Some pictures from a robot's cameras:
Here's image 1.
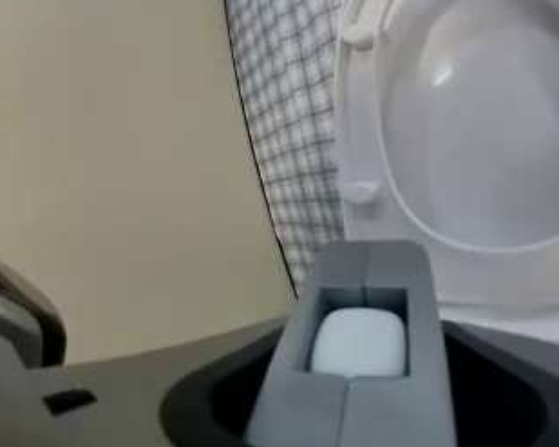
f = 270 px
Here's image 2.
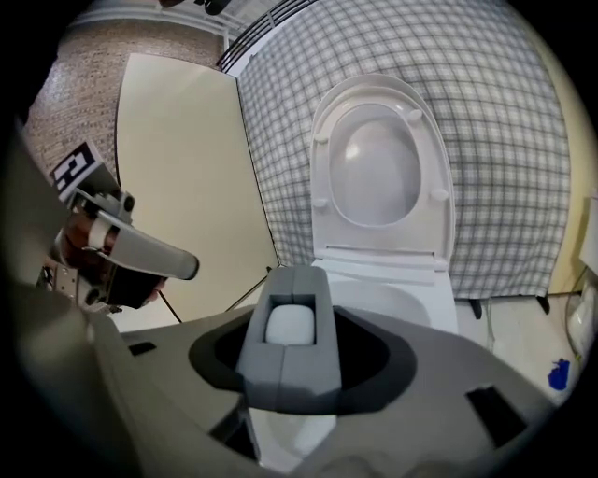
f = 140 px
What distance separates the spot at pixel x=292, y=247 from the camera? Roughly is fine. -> Relative to the camera, the spot at pixel x=292, y=247 sits at a depth of 1045 millimetres.
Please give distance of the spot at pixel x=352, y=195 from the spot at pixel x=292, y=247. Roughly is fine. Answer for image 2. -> The distance from the spot at pixel x=352, y=195 to the spot at pixel x=292, y=247 is 712 millimetres.
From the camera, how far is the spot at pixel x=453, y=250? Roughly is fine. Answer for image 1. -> The estimated depth of the spot at pixel x=453, y=250 from the camera is 230 millimetres.
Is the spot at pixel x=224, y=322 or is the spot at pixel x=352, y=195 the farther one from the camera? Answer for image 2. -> From the camera's viewpoint, the farther of the spot at pixel x=224, y=322 and the spot at pixel x=352, y=195 is the spot at pixel x=352, y=195.
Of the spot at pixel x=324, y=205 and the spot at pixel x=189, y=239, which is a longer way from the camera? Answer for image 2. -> Depth comparison of the spot at pixel x=324, y=205 and the spot at pixel x=189, y=239: the farther is the spot at pixel x=189, y=239.
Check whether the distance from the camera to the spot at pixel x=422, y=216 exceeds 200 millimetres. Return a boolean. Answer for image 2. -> true
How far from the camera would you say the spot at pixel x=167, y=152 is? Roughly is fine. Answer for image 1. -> Measured from the camera, the spot at pixel x=167, y=152 is 892 millimetres away.
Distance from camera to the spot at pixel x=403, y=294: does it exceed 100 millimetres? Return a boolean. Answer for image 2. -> true
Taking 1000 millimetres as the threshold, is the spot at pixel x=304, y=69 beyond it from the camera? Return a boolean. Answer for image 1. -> false
